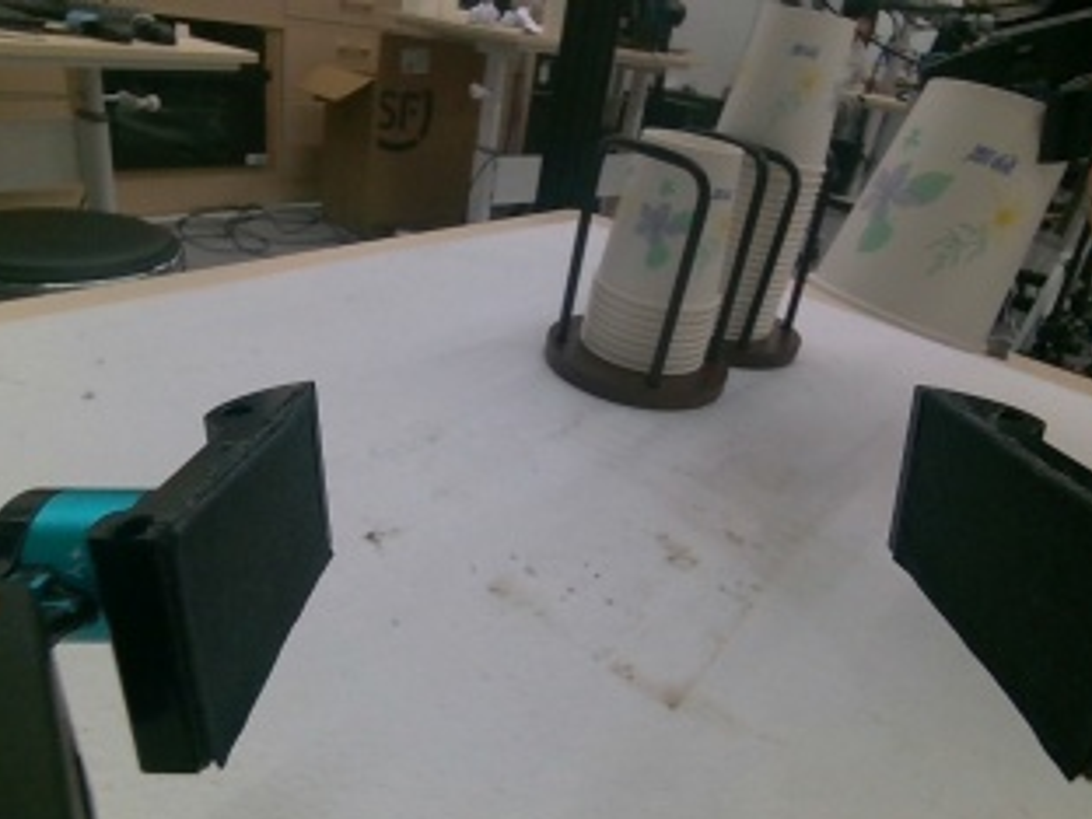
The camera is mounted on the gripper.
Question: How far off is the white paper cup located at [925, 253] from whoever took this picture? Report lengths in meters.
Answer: 0.260 m

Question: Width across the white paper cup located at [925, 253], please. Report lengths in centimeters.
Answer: 5.6 cm

